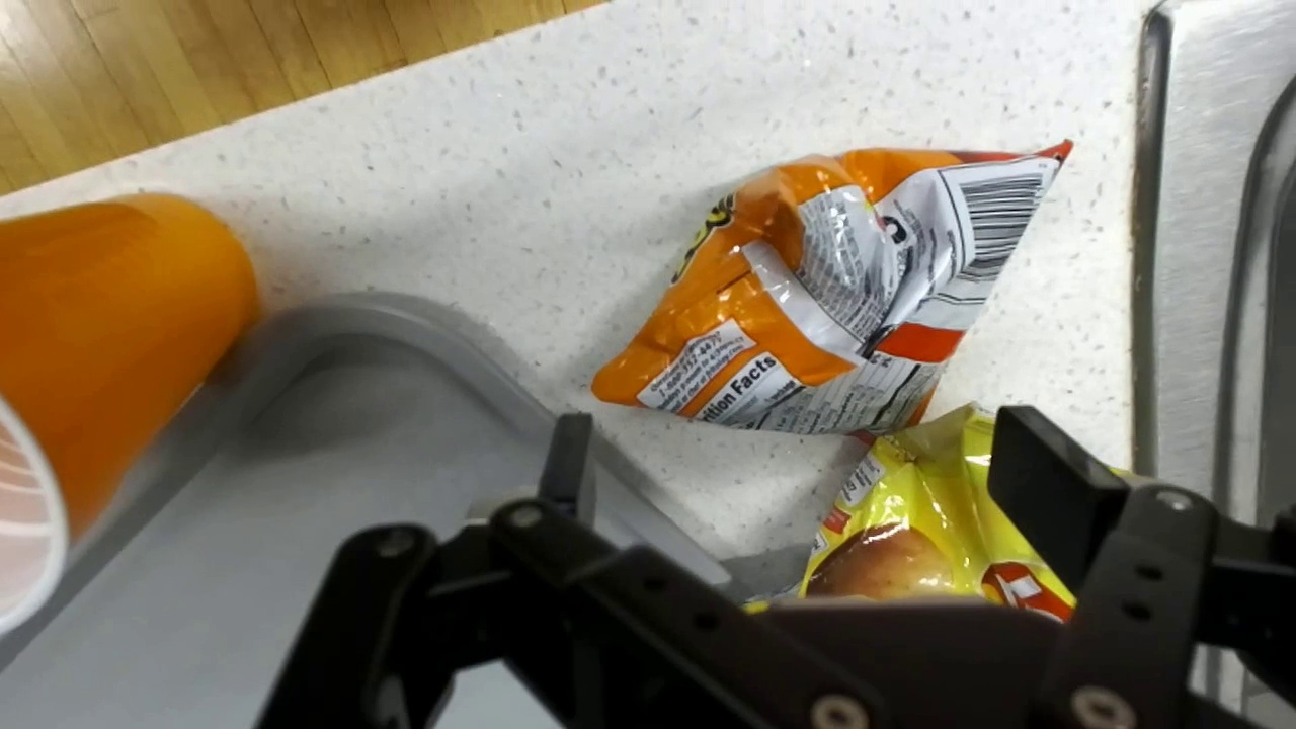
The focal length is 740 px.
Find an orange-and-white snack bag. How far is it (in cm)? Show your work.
Pixel: (810, 293)
Endpoints: (716, 204), (960, 340)
Apparent size = sqrt((960 - 716)**2 + (340 - 204)**2) = 279 px
True size ~ 8.7 cm
Distance from the camera = focal length * true size / apparent size = 740 * 8.7 / 279 = 23.1 cm
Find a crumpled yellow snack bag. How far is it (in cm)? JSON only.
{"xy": [951, 506], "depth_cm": 24.7}
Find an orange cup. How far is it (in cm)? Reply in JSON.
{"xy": [122, 335], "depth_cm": 18.1}
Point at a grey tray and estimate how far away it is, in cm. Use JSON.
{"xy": [385, 424], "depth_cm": 27.6}
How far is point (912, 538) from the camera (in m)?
0.250
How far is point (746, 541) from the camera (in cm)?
30.3
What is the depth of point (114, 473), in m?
0.176
